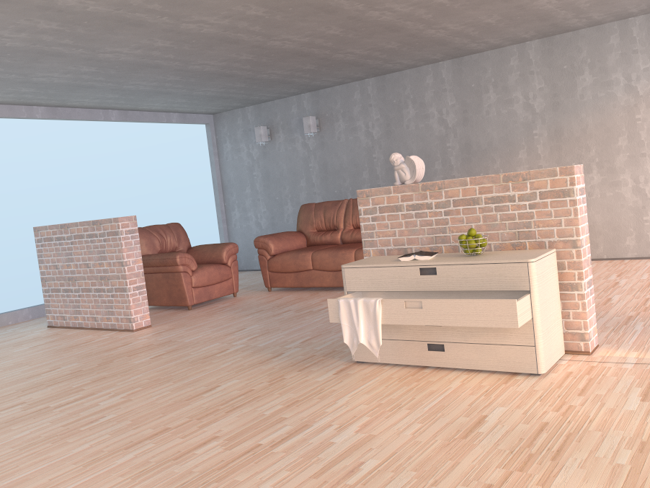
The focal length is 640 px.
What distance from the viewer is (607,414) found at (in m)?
2.69

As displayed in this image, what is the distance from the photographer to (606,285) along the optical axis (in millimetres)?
5477

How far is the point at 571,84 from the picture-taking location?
6.87 m

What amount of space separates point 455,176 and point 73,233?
4.37 metres

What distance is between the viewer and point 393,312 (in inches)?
137

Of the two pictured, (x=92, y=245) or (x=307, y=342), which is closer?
(x=307, y=342)

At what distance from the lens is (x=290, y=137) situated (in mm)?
9119

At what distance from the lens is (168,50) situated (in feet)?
18.6

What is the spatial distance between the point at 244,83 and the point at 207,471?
583cm

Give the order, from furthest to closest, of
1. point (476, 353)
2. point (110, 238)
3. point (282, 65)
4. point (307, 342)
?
point (282, 65) → point (110, 238) → point (307, 342) → point (476, 353)

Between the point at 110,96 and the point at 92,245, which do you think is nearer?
the point at 92,245

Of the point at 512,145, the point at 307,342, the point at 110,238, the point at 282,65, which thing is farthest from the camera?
the point at 512,145

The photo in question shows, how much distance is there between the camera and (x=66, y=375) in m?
4.48

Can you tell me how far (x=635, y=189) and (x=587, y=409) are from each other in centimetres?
457

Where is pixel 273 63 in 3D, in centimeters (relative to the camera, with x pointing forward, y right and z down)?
(667, -54, -189)

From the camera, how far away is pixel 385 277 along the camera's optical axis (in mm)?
3723

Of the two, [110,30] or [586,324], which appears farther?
[110,30]

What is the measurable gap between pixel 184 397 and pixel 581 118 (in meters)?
5.28

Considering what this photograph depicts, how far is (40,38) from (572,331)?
4.29 metres

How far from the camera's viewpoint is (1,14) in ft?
13.8

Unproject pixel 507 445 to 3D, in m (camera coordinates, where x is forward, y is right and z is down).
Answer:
(2.50, 0.71, 0.79)

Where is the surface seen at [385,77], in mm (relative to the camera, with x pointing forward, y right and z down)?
(8130, 776, -2122)

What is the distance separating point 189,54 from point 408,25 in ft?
6.62
